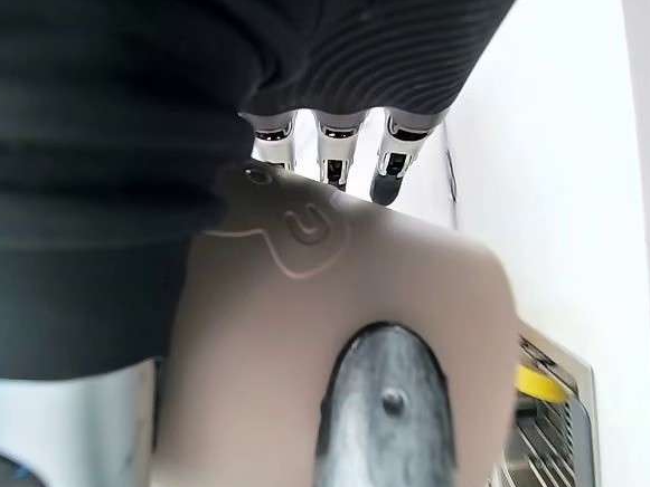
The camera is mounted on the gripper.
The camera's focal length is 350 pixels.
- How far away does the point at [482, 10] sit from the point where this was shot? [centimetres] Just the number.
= 7.0
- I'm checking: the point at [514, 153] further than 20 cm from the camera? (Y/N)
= Y.
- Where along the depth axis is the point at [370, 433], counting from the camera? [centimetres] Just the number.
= 7.6
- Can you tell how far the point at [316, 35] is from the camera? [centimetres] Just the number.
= 6.8
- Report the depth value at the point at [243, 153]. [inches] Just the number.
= 2.6
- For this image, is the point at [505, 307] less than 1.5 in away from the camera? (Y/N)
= N.
